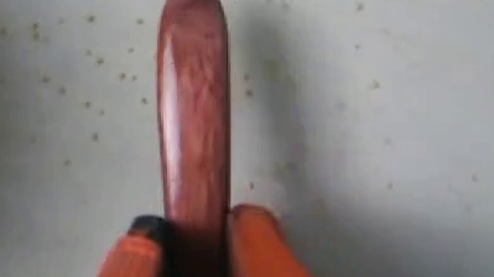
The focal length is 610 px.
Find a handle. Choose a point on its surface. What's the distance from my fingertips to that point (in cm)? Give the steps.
Where the fingertips would meet: at (200, 267), depth ≈ 12.0 cm
Handle: at (192, 67), depth ≈ 10.2 cm
Ahead = object depth − fingertip depth = 10.2 − 12.0 = -1.8 cm
Right of the fingertips ≈ -0.2 cm
Down from the fingertips ≈ -3.9 cm
Straight-line distance = √(ahead² + right² + down²) = √((-1.8)² + (-0.2)² + (-3.9)²) = 4.3 cm
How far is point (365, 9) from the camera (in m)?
0.132
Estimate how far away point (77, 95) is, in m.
0.143
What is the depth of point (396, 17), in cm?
13.2
